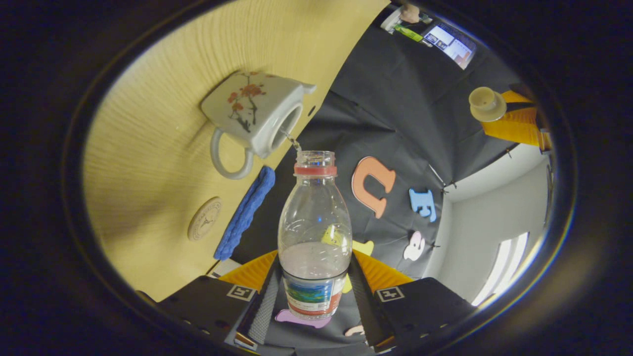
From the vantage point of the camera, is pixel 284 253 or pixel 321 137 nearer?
pixel 284 253

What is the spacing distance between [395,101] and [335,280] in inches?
45.72

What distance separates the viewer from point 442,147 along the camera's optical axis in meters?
1.02

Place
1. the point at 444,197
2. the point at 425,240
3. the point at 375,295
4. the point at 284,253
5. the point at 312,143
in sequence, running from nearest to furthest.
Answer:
1. the point at 375,295
2. the point at 284,253
3. the point at 312,143
4. the point at 425,240
5. the point at 444,197

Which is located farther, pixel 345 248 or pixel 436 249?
pixel 436 249

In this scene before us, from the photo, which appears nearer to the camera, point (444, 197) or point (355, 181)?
point (355, 181)

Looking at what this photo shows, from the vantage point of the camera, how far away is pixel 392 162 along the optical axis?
1024 mm

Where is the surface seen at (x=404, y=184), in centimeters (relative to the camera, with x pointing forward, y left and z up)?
(103.1, -62.5, -2.2)

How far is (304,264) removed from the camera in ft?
0.32

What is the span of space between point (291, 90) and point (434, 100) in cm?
107.8

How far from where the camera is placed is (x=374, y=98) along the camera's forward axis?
902 millimetres

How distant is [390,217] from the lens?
0.90m

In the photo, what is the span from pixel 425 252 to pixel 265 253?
4.050 ft

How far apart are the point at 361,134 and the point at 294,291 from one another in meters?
1.01

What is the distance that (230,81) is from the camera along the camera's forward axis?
0.230 feet

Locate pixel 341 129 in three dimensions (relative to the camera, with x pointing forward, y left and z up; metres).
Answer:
(0.900, -0.142, 0.354)

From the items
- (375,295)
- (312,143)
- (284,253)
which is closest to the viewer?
(375,295)

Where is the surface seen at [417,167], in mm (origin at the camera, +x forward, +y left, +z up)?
(1162, -845, 136)

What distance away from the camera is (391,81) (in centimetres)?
72.1

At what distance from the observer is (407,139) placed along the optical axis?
1.12 m

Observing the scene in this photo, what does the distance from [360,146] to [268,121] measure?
917 mm

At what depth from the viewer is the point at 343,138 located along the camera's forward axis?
885 mm

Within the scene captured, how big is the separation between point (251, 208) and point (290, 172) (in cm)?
35.7
